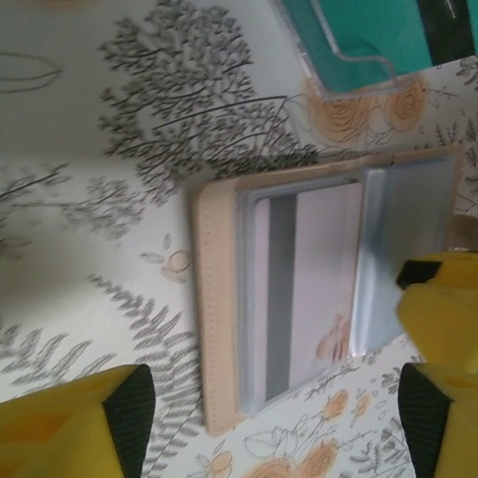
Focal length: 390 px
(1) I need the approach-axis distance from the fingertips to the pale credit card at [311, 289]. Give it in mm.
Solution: ~63 mm
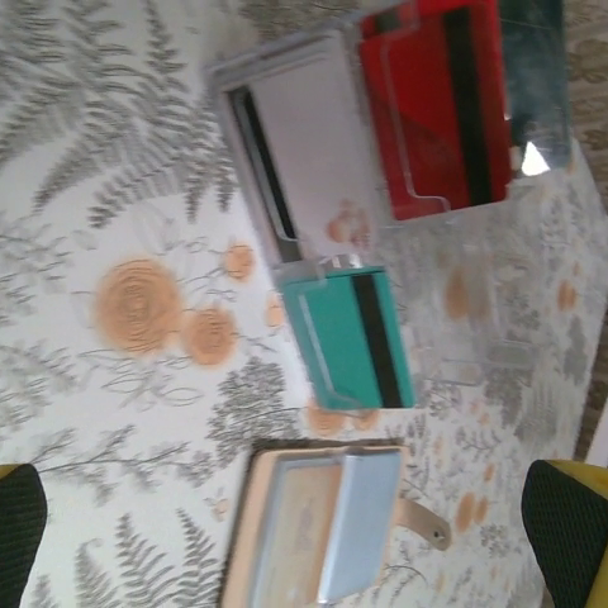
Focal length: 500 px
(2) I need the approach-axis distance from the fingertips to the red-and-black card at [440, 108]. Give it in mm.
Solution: ~167 mm
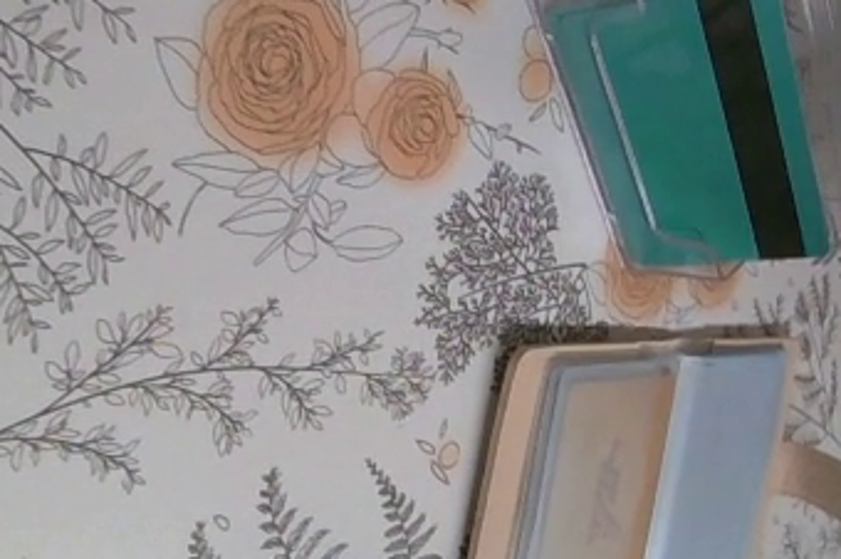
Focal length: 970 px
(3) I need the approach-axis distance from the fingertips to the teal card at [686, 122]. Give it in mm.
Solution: ~164 mm
